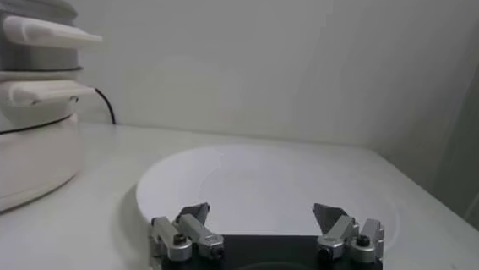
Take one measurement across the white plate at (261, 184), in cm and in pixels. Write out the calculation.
True size ≈ 31.1 cm
Edge pixels: (141, 179), (389, 202)
Apparent size = sqrt((389 - 141)^2 + (202 - 179)^2) = 249 px
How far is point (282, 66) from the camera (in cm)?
61.6
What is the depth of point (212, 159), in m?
0.441
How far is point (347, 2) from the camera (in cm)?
57.2
